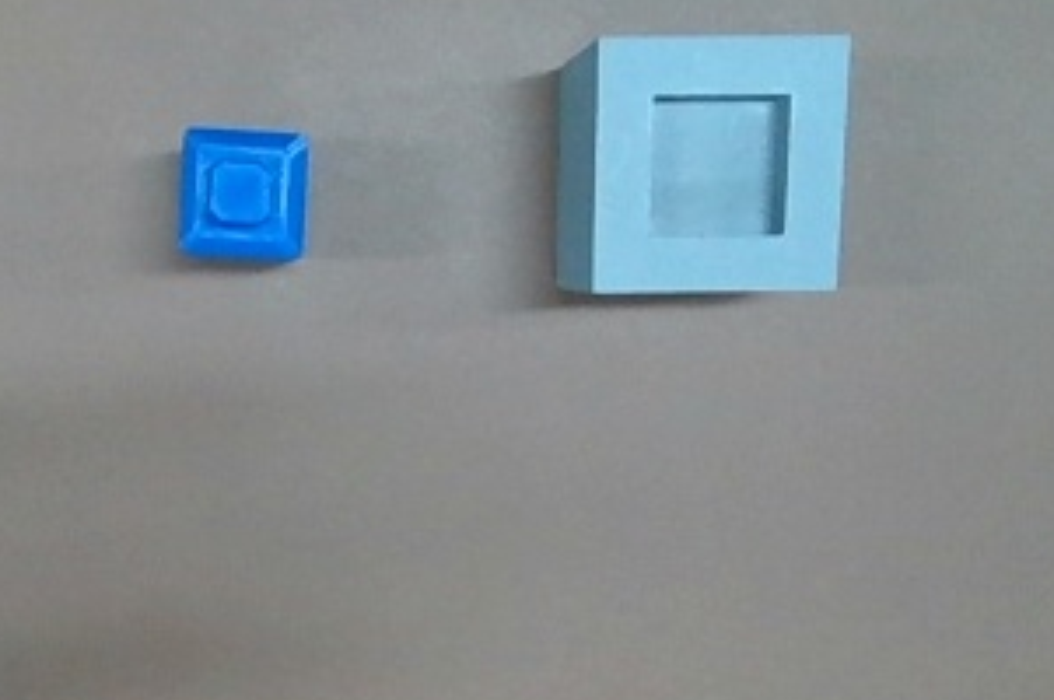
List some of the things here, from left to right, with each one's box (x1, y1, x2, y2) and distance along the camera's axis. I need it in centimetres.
- small blue cube: [179, 126, 308, 262]; 49.5 cm
- light blue square block: [557, 35, 851, 294]; 49.5 cm

